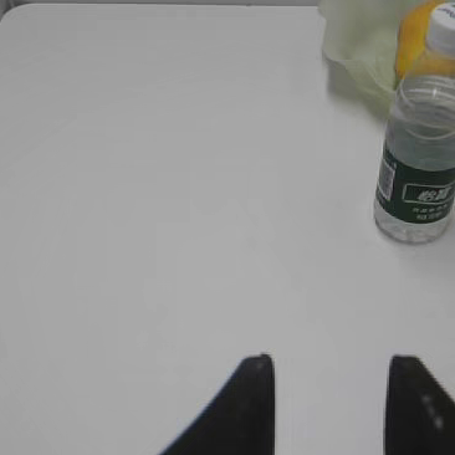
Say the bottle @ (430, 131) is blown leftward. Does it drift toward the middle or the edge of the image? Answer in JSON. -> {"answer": "the middle"}
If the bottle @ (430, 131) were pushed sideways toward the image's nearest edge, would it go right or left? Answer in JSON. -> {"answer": "right"}
